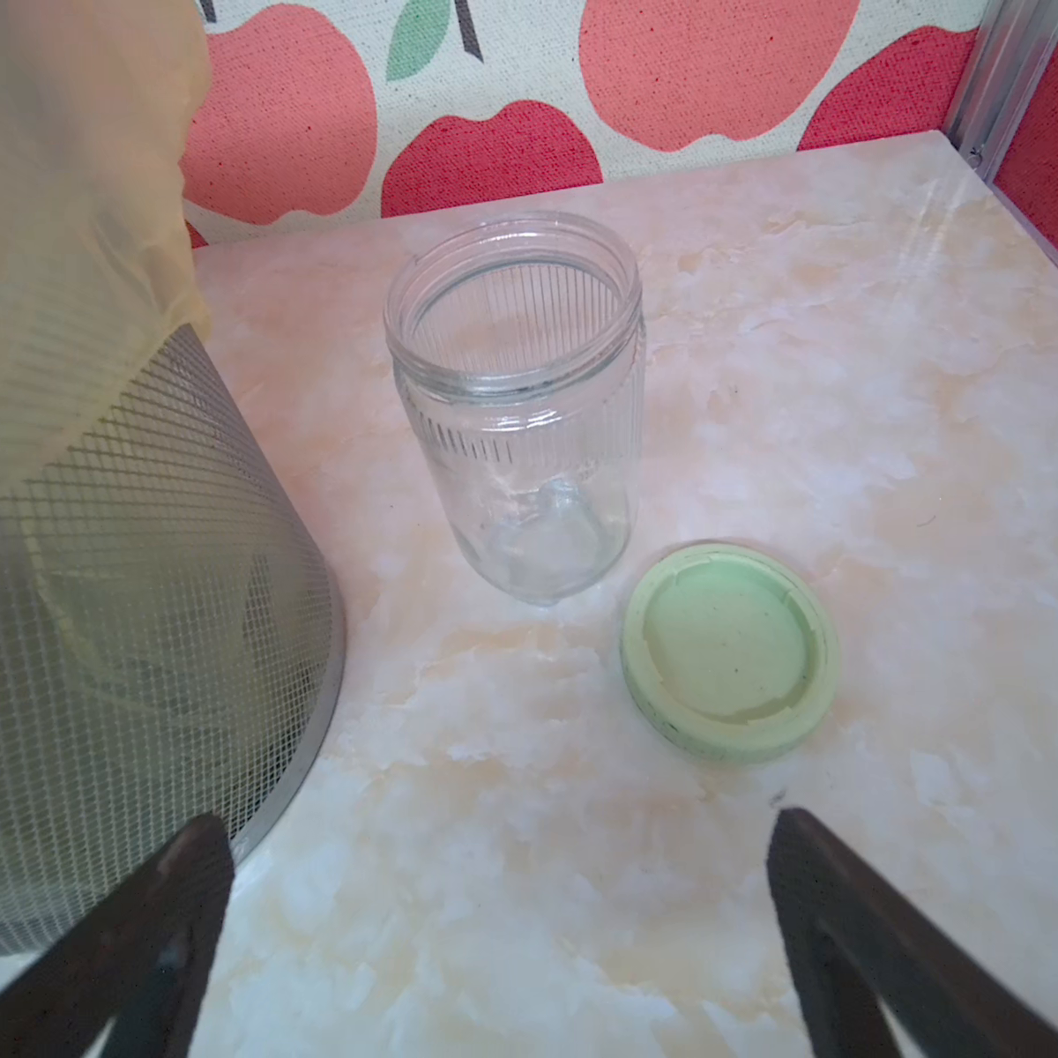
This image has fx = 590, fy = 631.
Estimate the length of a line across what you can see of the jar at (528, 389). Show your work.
Physical span ≈ 13.9 cm
Opposite edges: (497, 221), (566, 595)
Span in pixels = sqrt((566 - 497)^2 + (595 - 221)^2) = 380 px
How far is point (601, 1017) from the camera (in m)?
0.184
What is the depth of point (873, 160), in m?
0.418
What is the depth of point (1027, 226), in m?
0.432
